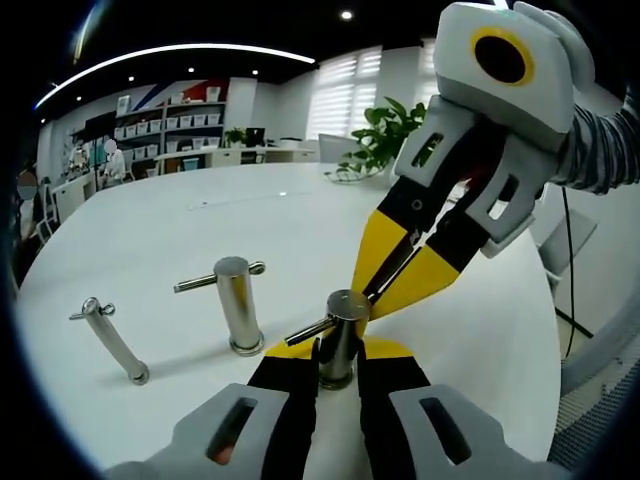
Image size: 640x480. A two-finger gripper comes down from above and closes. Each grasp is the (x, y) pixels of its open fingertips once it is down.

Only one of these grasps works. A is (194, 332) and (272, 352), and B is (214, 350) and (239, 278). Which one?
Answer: B

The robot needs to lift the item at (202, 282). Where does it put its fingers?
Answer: [[177, 318], [277, 297]]

